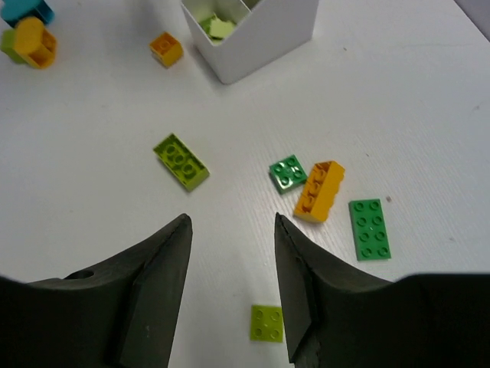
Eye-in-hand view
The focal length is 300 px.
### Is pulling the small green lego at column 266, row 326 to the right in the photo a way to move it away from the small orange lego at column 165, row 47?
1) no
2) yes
2) yes

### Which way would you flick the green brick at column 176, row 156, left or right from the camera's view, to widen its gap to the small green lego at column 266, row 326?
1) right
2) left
2) left

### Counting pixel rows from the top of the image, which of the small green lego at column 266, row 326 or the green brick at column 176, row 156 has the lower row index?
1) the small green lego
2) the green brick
2) the green brick

